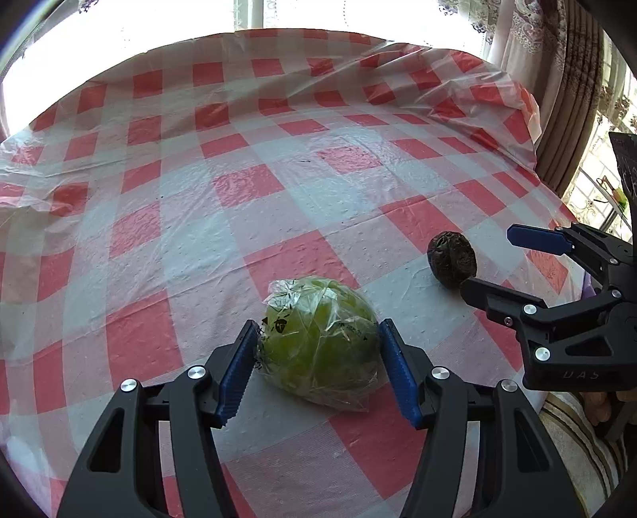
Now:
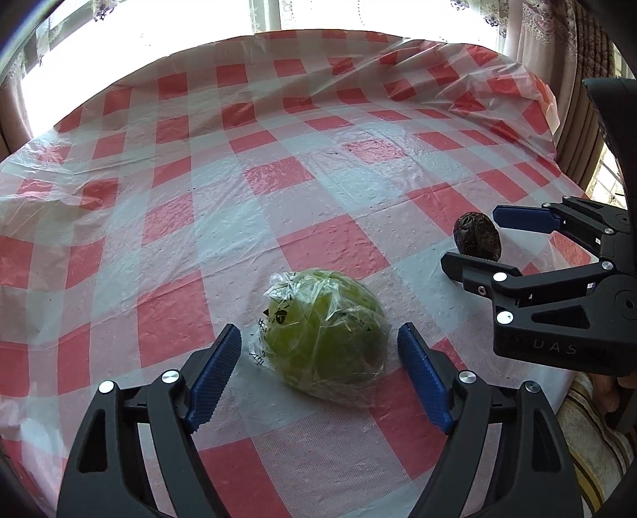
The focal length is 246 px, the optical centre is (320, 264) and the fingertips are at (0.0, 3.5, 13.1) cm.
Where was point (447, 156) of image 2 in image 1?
[424, 165]
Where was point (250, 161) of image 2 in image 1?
[219, 168]
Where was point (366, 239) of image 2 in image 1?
[336, 258]
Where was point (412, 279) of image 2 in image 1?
[382, 302]
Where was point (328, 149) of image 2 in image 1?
[300, 156]
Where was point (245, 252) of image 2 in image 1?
[211, 271]
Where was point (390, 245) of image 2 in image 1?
[360, 265]
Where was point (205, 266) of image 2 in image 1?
[171, 285]
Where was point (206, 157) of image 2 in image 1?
[176, 162]
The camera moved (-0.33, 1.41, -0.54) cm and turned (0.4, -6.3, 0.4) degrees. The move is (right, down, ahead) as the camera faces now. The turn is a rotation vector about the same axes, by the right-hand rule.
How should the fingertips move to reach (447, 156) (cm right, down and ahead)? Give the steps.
In image 1: (424, 165)
Lens distortion: too large to triangulate
Depth ≈ 24.8 cm
Right of the camera ≈ 15.5 cm
Down from the camera ≈ -13.1 cm
From the fingertips = (right, down, depth) - fingertips = (15.5, -13.1, 24.8) - (0.0, 3.5, 13.1) = (15.5, -16.6, 11.7) cm
Between the fingers? no
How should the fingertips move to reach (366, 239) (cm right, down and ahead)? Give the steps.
In image 1: (336, 258)
Lens distortion: small
Corrected for the turn = (336, 258) rotated by (-0.4, 6.3, -0.4) degrees = (363, 259)
Shift in y = 259 - 239 = 20 px
Pixels from centre = 259 - 264 = -5 px
Depth = (focal length · move down - pixels from centre · move ahead) / shift = (246 · 1.41 - (-5) · (-0.54)) / 20 = (346.86 - 2.7) / 20 = 344.16 / 20 = 17.2 cm
Right of the camera = (x - centre x) · depth / focal length = (366 - 320) · 17.2 / 246 = 3.2 cm
Down from the camera = (y - centre y) · depth / focal length = (239 - 264) · 17.2 / 246 = -1.7 cm
From the fingertips = (right, down, depth) - fingertips = (3.2, -1.7, 17.2) - (0.0, 3.5, 13.1) = (3.2, -5.2, 4.1) cm
Between the fingers? no
